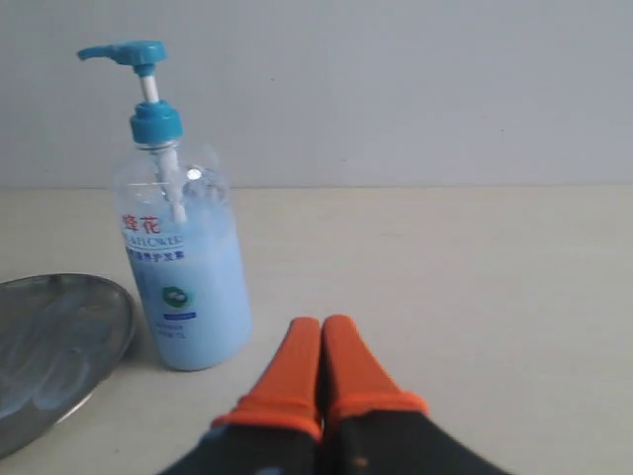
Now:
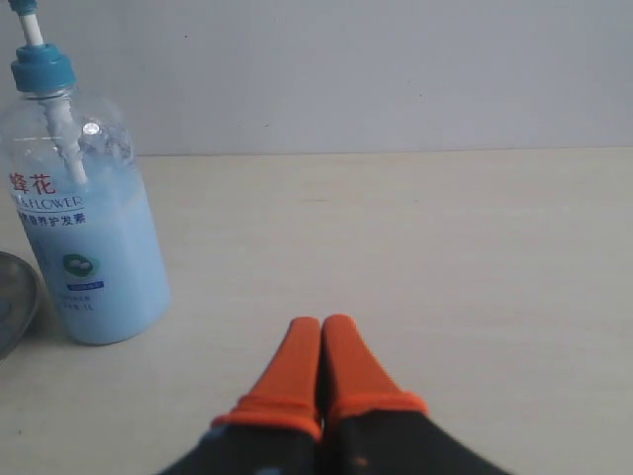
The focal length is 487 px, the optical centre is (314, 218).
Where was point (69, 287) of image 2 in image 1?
[166, 316]
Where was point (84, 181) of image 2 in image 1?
[185, 222]
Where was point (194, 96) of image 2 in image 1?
[275, 136]
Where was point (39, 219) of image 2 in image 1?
[144, 255]
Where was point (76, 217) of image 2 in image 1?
[177, 254]
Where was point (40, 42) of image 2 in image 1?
[155, 99]
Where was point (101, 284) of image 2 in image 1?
[193, 315]
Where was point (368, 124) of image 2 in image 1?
[443, 162]
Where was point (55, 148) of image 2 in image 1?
[163, 193]
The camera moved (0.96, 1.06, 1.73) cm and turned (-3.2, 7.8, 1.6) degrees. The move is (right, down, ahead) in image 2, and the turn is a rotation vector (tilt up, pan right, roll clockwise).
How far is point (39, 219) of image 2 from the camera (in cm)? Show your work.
Match in image 1: (144, 255)
Lens distortion: small
Corrected for the turn = (144, 255) rotated by (3.2, -7.8, -1.6) degrees = (67, 235)
Shift in x = 67 - 39 = 28 px
Pixels from centre = 67 - 314 = -247 px
Depth = (focal length * move right - pixels from centre * move ahead) / shift = (487 * 0.96 - (-247) * 1.73) / 28 = (467.52 - (-427.31)) / 28 = 894.83 / 28 = 32.0 cm
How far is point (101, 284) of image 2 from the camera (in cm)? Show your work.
Match in image 1: (193, 315)
Lens distortion: small
Corrected for the turn = (193, 315) rotated by (3.2, -7.8, -1.6) degrees = (124, 295)
Shift in x = 124 - 101 = 23 px
Pixels from centre = 124 - 314 = -190 px
Depth = (focal length * move right - pixels from centre * move ahead) / shift = (487 * 0.96 - (-190) * 1.73) / 23 = (467.52 - (-328.7)) / 23 = 796.22 / 23 = 34.6 cm
